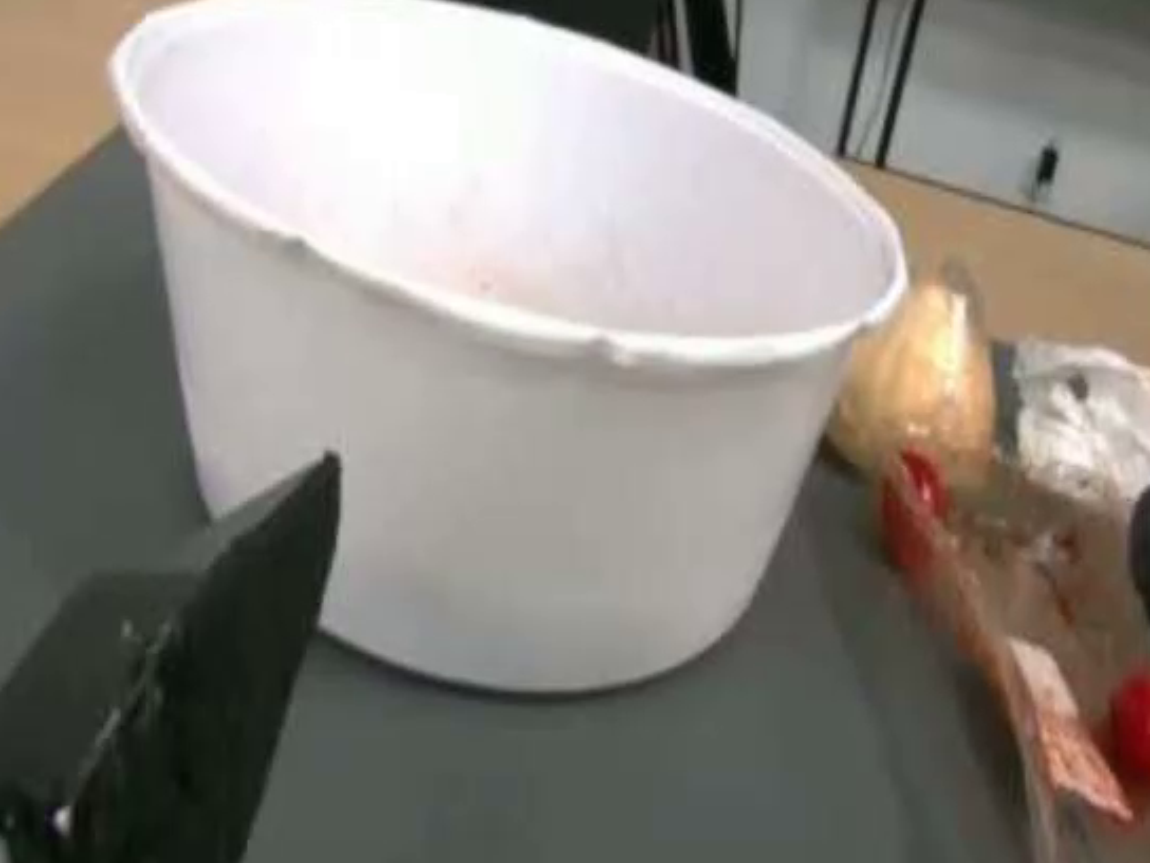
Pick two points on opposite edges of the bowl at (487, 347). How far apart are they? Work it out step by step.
Physical size ≈ 17.6 cm
Edges: (149, 185), (797, 496)
Size in pixels = √((797 - 149)² + (496 - 185)²) = 719 px
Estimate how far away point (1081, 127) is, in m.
3.071
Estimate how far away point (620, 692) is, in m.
0.289
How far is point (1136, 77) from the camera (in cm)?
301.3
